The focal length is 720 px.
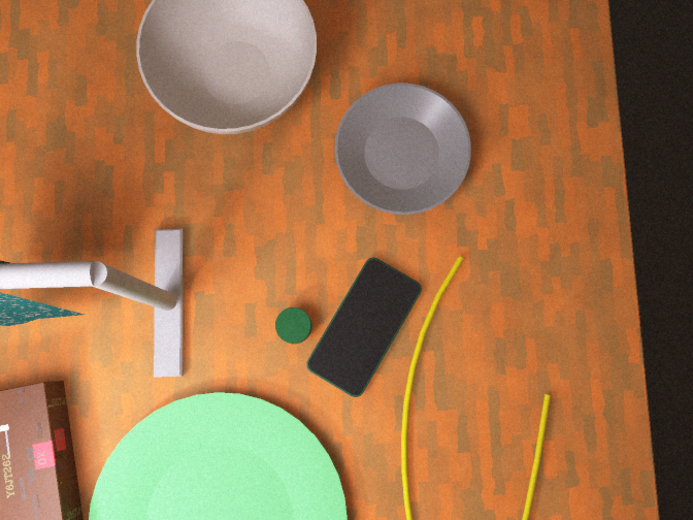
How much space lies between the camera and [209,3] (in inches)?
31.61

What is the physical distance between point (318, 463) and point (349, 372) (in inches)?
3.89

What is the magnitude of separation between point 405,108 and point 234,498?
18.21 inches

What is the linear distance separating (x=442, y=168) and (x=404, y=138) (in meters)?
0.055

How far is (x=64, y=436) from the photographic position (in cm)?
74.1

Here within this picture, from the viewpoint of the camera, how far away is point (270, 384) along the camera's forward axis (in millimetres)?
769

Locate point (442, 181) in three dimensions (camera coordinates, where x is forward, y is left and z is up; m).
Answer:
(0.791, -0.107, 0.087)

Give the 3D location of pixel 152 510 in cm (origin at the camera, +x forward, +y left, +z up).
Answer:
(74.6, 20.3, -26.1)

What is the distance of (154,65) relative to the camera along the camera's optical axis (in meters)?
0.777

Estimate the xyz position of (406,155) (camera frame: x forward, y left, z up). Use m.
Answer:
(0.804, -0.068, 0.118)

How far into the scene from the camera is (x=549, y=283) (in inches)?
30.96

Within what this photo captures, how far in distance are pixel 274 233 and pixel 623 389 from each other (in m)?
0.414

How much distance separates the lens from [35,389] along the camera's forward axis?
717 mm

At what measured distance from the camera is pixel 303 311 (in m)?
0.759

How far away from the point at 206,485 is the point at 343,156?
1.250 feet

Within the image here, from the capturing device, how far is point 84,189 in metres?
0.802

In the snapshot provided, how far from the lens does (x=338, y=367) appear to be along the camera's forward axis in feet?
2.507
